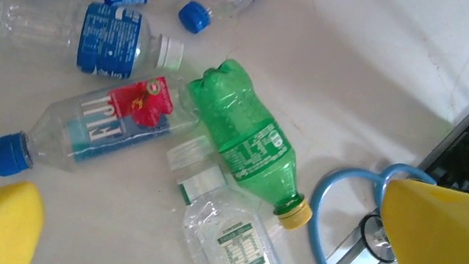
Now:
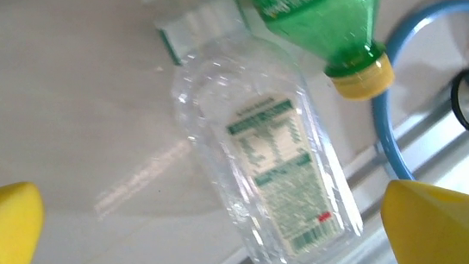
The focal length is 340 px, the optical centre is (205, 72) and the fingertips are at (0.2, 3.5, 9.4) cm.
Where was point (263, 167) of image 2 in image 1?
out of view
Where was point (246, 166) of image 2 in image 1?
out of view
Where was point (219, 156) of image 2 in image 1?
[212, 259]
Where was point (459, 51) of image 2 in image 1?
[360, 202]
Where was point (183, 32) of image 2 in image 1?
[192, 186]
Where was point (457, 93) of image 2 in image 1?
[364, 232]
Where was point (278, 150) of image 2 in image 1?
[246, 254]
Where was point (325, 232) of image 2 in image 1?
out of view
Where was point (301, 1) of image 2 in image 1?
[253, 169]
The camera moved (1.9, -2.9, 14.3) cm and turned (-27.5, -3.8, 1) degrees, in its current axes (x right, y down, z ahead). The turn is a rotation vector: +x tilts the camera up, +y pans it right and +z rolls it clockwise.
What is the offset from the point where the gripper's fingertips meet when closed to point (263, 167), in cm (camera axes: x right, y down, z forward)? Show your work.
In image 1: out of view, so can't triangulate
Depth by eye ≈ 14.4 cm
Right of the camera = (x - centre x) × depth / focal length = (263 - 205) × 14.4 / 340 = 2.5 cm
Down from the camera = (y - centre y) × depth / focal length = (167 - 72) × 14.4 / 340 = 4.0 cm
From the fingertips = (right, down, depth) - fingertips = (2.5, 4.0, 14.4) - (0.2, 3.5, 9.4) = (2.3, 0.5, 5.0) cm
Would closing now pinch that exact spot? no
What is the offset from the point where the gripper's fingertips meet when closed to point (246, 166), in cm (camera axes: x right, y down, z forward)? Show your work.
In image 1: out of view, so can't triangulate
Depth by eye ≈ 14.3 cm
Right of the camera = (x - centre x) × depth / focal length = (246 - 205) × 14.3 / 340 = 1.7 cm
Down from the camera = (y - centre y) × depth / focal length = (166 - 72) × 14.3 / 340 = 4.0 cm
From the fingertips = (right, down, depth) - fingertips = (1.7, 4.0, 14.3) - (0.2, 3.5, 9.4) = (1.5, 0.5, 4.9) cm
Would closing now pinch that exact spot? no
